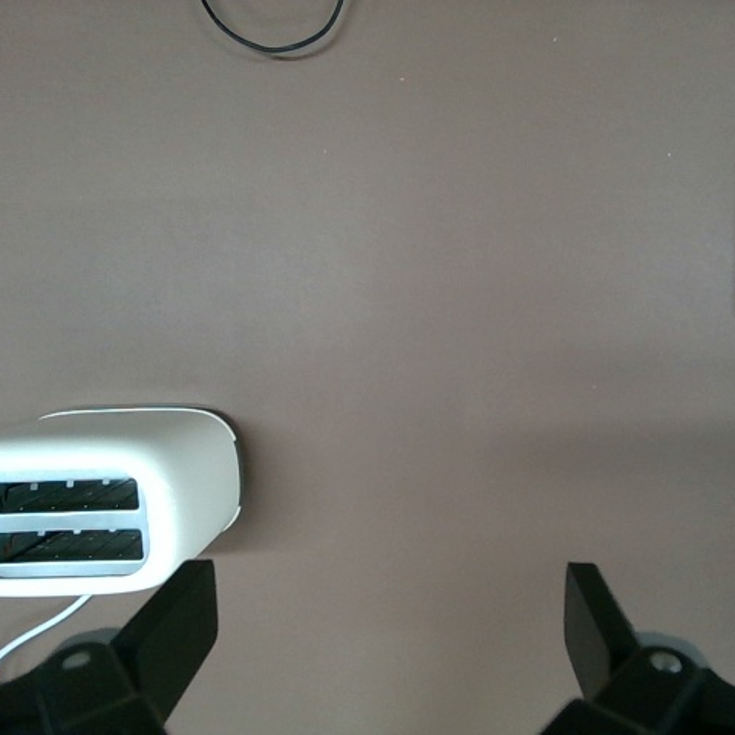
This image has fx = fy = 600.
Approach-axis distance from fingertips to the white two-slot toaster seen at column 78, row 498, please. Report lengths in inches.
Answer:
12.9 in or so.
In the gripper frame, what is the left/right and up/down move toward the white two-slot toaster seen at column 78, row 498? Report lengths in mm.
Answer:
It's 284 mm left and 72 mm down.
